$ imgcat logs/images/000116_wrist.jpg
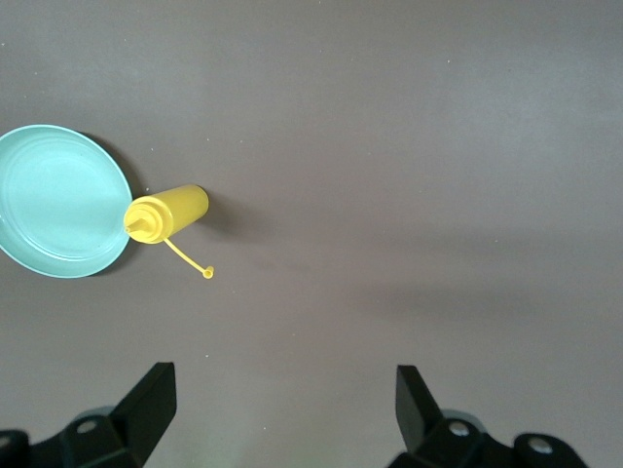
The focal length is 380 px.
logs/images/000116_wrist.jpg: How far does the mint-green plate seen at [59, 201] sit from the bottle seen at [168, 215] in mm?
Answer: 235 millimeters
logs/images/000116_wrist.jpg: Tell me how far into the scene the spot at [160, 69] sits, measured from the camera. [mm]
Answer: 464 millimeters
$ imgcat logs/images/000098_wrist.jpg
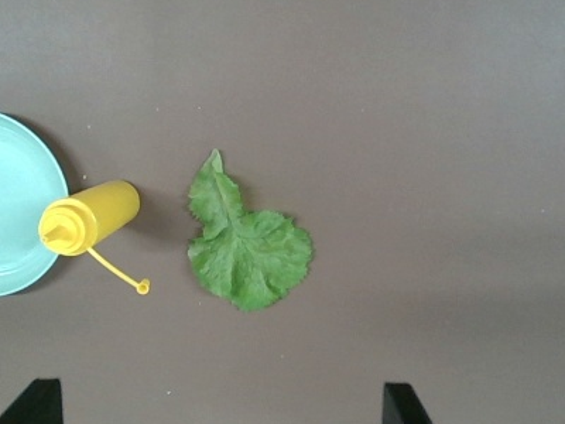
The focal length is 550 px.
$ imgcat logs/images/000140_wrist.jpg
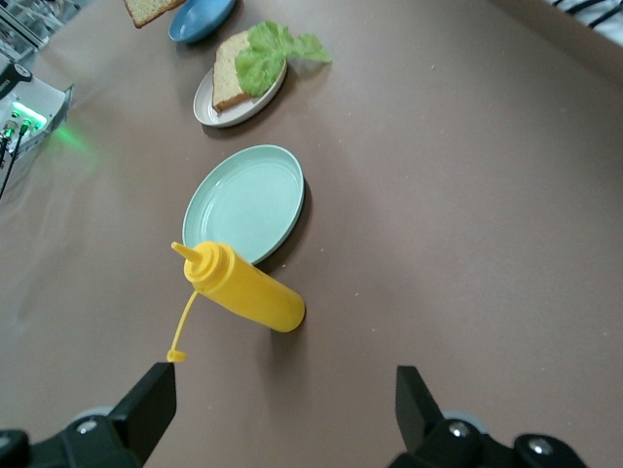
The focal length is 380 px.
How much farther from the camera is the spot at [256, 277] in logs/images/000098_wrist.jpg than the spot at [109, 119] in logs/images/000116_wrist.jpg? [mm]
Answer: 101 millimeters
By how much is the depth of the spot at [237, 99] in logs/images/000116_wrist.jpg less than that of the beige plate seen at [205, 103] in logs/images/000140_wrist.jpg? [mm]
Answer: 227 millimeters
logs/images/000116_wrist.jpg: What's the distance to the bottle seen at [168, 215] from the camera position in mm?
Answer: 373 millimeters
